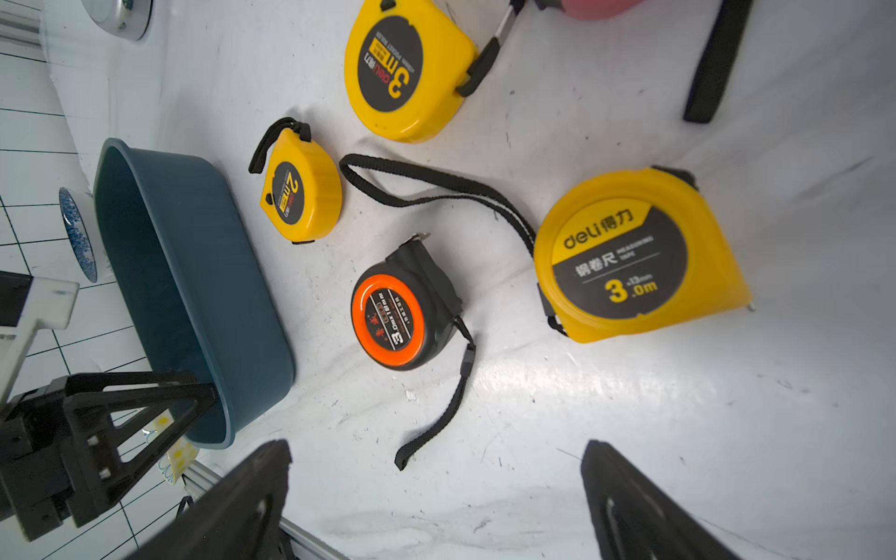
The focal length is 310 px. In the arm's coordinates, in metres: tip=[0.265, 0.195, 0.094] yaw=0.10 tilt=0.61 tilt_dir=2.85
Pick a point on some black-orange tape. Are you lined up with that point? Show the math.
Black-orange tape: at (402, 320)
Going straight down, the gripper lands at: (524, 353)
Error right in the image ≈ -0.051 m
Error up in the image ≈ 0.016 m
Image right, in the arm's axes = (cos(yaw), sin(yaw)) = (cos(0.10), sin(0.10)) = (0.995, 0.100)
Image up, in the arm's axes = (-sin(yaw), cos(yaw)) = (-0.100, 0.995)
Move = error right × image right + error up × image up = -0.051 × (0.995, 0.100) + 0.016 × (-0.100, 0.995) = (-0.052, 0.011) m
Goal = tip + move = (0.265, 0.195) + (-0.052, 0.011) = (0.213, 0.206) m
Length of the move = √((-0.052)² + 0.011²) = 0.053 m
Lined up (within 0.02 m)? 0.053 ≥ 0.02, so no
